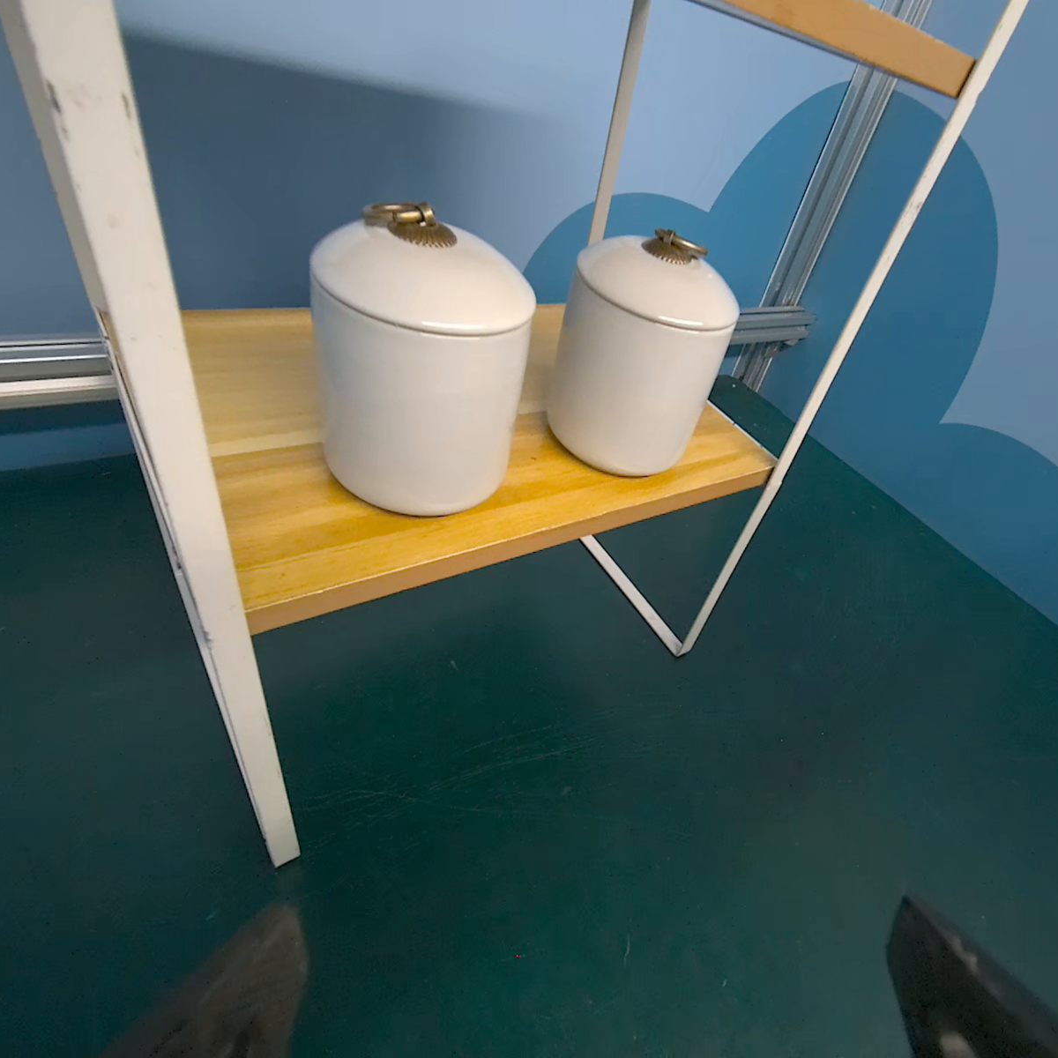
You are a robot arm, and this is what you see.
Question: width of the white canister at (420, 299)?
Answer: 6.8 cm

